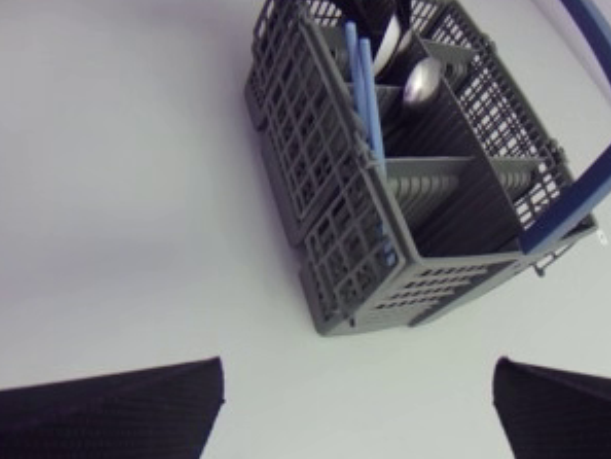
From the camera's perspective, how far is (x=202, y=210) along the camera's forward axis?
0.302m

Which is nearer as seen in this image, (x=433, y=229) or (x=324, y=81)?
(x=324, y=81)

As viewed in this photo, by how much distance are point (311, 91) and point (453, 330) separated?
193mm

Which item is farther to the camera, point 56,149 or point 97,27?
point 97,27

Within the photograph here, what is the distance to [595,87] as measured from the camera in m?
0.651

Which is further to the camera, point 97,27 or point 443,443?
point 97,27

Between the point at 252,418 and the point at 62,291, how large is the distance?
0.132 metres

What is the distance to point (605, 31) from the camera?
157 millimetres

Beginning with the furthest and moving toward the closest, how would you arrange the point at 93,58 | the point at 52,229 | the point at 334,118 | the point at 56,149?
the point at 93,58 → the point at 56,149 → the point at 52,229 → the point at 334,118

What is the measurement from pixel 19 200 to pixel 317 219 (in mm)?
192

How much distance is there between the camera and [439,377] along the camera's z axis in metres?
0.296

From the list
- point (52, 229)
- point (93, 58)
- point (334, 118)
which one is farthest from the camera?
point (93, 58)

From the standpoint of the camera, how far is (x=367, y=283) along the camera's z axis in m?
0.221

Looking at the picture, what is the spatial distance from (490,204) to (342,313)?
0.326 ft

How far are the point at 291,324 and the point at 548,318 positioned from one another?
22.8 cm

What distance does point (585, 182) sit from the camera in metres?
0.174

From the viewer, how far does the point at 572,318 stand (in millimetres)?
367

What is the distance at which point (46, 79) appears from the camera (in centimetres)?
31.0

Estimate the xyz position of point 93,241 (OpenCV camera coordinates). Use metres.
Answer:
(-0.130, 0.006, 0.266)

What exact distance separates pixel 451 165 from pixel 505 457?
20.8 cm

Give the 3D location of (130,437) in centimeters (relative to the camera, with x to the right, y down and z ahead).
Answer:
(-2.9, 3.3, 6.7)

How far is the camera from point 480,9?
0.621 m

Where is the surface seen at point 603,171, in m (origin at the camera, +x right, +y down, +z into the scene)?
(0.123, -0.026, 0.166)
